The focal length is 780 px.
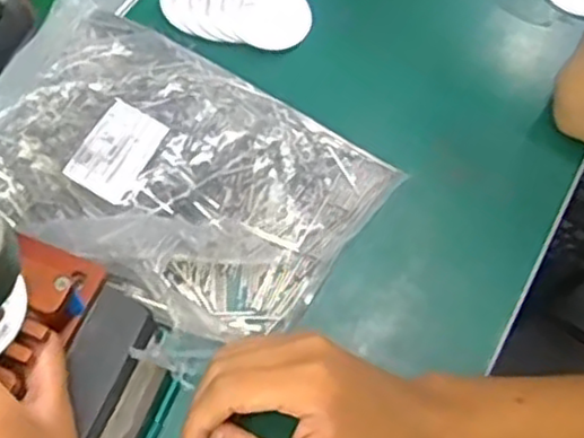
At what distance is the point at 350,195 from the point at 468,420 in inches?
6.25

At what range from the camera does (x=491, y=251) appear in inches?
21.16

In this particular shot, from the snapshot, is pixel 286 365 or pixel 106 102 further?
pixel 106 102

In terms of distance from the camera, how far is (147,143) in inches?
19.24

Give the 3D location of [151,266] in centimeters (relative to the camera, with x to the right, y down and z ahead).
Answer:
(-8.5, 2.9, 47.4)

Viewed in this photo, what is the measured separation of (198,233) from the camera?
19.12 inches

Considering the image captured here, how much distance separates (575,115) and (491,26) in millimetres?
114

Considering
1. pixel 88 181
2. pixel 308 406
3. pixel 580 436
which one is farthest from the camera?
pixel 88 181

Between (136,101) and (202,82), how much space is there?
46mm

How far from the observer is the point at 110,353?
422 millimetres

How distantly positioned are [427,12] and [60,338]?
376 mm

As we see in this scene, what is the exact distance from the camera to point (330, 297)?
0.487 metres

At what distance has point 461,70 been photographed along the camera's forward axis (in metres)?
0.593

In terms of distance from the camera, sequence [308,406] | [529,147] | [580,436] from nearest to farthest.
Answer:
[308,406]
[580,436]
[529,147]

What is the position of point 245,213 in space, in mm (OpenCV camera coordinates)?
(-29, -4, 492)

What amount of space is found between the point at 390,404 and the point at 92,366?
157mm

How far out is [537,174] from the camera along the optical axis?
1.834ft

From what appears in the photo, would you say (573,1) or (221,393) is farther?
(573,1)

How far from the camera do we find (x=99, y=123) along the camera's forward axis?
48.3cm

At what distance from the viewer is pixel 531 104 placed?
0.573m

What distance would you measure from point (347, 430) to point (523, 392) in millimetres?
115

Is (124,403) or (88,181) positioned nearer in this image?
(124,403)

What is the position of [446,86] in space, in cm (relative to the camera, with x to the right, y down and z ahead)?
(11.9, -10.2, 59.3)
